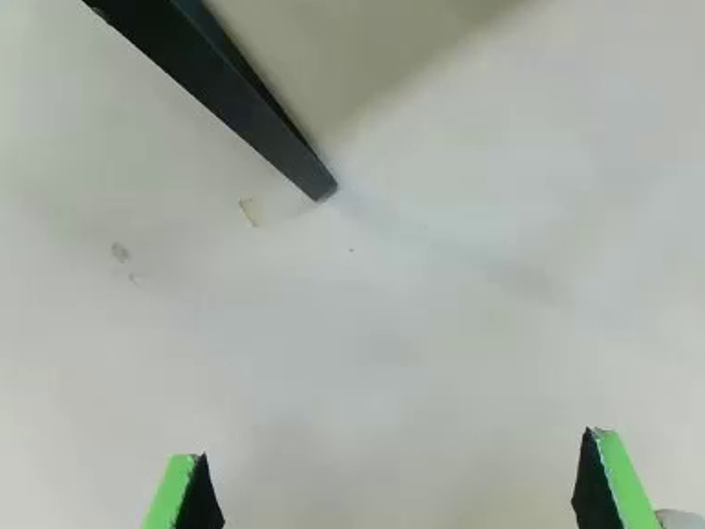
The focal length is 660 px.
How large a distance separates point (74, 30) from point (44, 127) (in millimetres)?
52

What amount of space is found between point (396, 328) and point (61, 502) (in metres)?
0.166

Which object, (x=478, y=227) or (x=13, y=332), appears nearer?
(x=478, y=227)

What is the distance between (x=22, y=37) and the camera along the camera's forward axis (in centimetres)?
29.8

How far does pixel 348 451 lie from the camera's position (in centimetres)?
24.1

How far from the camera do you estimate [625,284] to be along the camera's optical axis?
0.231 m

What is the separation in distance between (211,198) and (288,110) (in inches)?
1.88

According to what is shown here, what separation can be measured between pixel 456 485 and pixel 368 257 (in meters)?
0.092

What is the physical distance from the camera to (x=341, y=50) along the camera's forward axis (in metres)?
0.265

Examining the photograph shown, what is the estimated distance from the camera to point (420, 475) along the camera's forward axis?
23.5cm

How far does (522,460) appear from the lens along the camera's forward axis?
22.9cm

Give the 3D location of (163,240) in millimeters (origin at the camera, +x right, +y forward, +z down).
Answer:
(-78, 265, -10)

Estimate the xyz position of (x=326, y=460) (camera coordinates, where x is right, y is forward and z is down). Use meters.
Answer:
(-0.010, 0.242, 0.074)

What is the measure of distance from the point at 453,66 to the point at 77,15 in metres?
0.186

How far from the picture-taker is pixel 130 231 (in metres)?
0.268

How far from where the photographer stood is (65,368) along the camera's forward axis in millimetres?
266

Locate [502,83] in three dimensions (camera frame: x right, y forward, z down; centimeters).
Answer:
(5.9, 25.1, -7.2)

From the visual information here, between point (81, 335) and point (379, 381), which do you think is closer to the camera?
point (379, 381)

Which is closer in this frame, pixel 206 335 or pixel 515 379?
pixel 515 379

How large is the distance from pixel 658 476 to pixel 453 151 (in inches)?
5.76

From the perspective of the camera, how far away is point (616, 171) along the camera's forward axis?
23.7 centimetres
